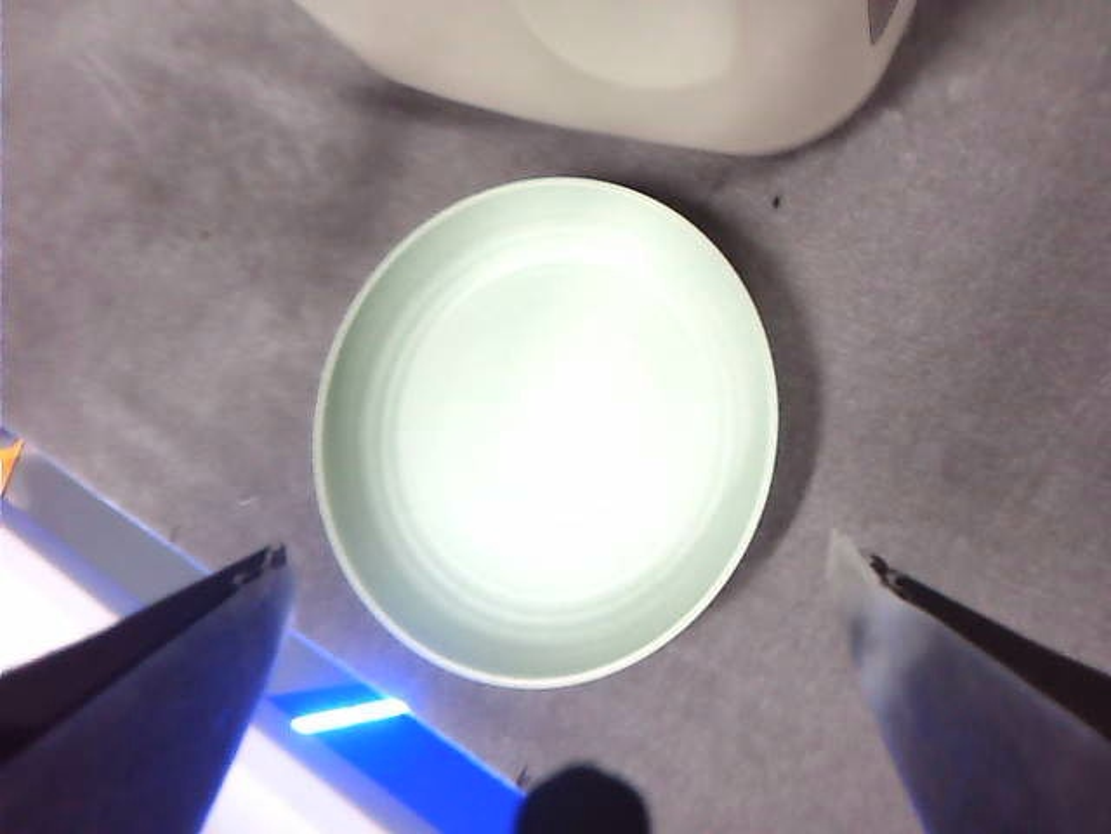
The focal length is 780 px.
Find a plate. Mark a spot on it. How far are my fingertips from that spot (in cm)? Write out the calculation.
Where the fingertips would meet: pixel (568, 565), depth: about 13.4 cm
Plate: pixel (547, 426), depth: about 32.7 cm
Ahead = object depth - fingertip depth = 32.7 - 13.4 = 19.3 cm
Right of the fingertips: about -0.9 cm
Down from the fingertips: about -2.1 cm
Distance = sqrt(ahead^2 + right^2 + down^2) = sqrt(19.3^2 + (-0.9)^2 + (-2.1)^2) = 19.4 cm
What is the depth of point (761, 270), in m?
0.31
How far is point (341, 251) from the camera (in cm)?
38.5
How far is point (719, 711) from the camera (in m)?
0.29
